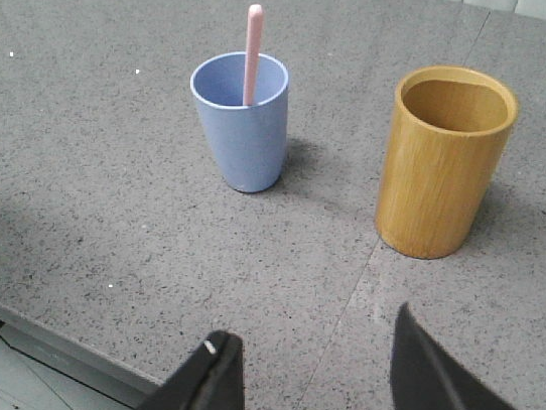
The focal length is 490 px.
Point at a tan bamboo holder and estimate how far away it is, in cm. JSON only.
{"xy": [454, 113], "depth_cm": 38.5}
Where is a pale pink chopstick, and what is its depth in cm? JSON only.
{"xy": [258, 21], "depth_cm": 28.1}
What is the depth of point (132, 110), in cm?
54.5
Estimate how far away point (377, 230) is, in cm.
43.1
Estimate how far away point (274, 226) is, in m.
0.436
